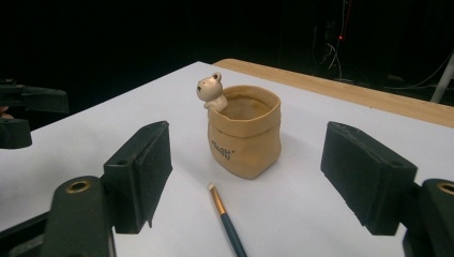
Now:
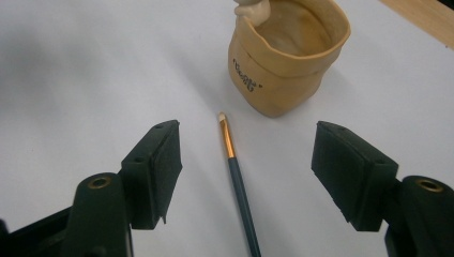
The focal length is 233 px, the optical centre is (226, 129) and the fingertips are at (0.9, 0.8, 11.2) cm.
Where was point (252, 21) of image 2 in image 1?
[216, 109]
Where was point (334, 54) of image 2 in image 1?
[275, 114]
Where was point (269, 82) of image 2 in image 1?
[238, 146]
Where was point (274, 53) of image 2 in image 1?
[233, 122]
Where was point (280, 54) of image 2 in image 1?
[236, 121]
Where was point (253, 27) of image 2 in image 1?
[217, 112]
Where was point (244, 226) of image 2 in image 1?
out of view
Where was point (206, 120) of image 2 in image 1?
[198, 192]
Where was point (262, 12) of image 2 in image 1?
[221, 102]
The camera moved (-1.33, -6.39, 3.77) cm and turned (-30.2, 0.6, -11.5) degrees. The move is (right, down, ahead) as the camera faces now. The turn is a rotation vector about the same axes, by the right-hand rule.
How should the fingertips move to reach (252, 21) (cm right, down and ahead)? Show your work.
Match in image 1: (216, 109)
Lens distortion: small
Without the rotation = (216, 109) rotated by (30.2, -0.6, 11.5) degrees = (231, -36)
Shift in y = -36 − 21 = -57 px
Pixels from centre = -36 − 129 = -165 px
Depth = (focal length × move down − pixels from centre × move ahead) ÷ shift = (233 × (-6.39) − (-165) × 3.77) ÷ (-57) = (-1488.87 − (-622.05)) ÷ (-57) = -866.82 ÷ (-57) = 15.2 cm
Right of the camera = (x − centre x) × depth ÷ focal length = (252 − 226) × 15.2 ÷ 233 = 1.7 cm
Down from the camera = (y − centre y) × depth ÷ focal length = (21 − 129) × 15.2 ÷ 233 = -7.0 cm
From the fingertips = (right, down, depth) − fingertips = (1.7, -7.0, 15.2) − (0.9, 0.8, 11.2) = (0.8, -7.8, 4.0) cm
Would closing now pinch that exact spot? no
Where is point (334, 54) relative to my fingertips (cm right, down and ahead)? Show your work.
Match in image 1: (275, 114)
Lens distortion: small
Without the rotation = (275, 114) rotated by (30.2, -0.6, 11.5) degrees = (298, -13)
Shift in y = -13 − 54 = -67 px
Pixels from centre = -13 − 129 = -142 px
Depth = (focal length × move down − pixels from centre × move ahead) ÷ shift = (233 × (-6.39) − (-142) × 3.77) ÷ (-67) = (-1488.87 − (-535.34)) ÷ (-67) = -953.53 ÷ (-67) = 14.2 cm
Right of the camera = (x − centre x) × depth ÷ focal length = (334 − 226) × 14.2 ÷ 233 = 6.6 cm
Down from the camera = (y − centre y) × depth ÷ focal length = (54 − 129) × 14.2 ÷ 233 = -4.6 cm
From the fingertips = (right, down, depth) − fingertips = (6.6, -4.6, 14.2) − (0.9, 0.8, 11.2) = (5.7, -5.4, 3.0) cm
Would closing now pinch that exact spot? no
